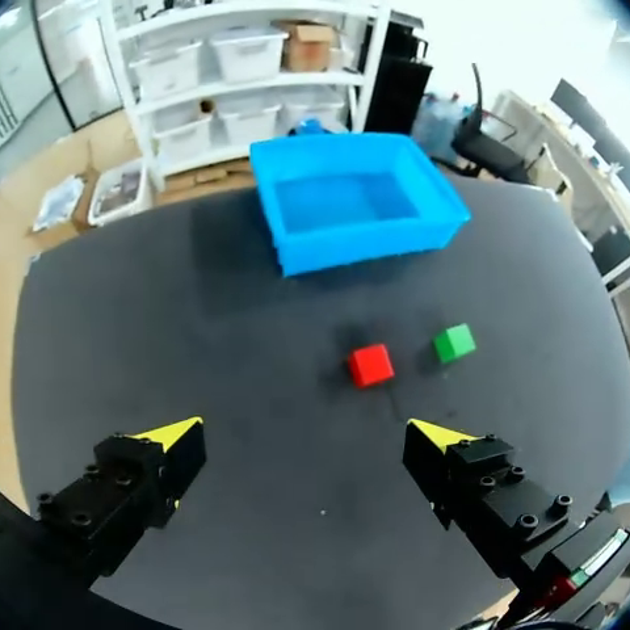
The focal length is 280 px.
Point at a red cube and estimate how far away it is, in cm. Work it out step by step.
Position in the image: (369, 361)
Edge pixels: (365, 348), (375, 384)
Size in pixels = √((375 - 365)² + (384 - 348)²) = 37 px
Physical size ≈ 3.3 cm
Depth = focal length × physical size / size in pixels = 280 × 3.3 / 37 = 25.0 cm
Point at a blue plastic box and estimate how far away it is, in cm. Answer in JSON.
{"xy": [347, 197], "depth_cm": 34.7}
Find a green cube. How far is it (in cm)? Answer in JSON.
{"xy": [454, 341], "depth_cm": 25.3}
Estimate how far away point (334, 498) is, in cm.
21.9
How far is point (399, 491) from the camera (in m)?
0.224
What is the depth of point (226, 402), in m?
0.244
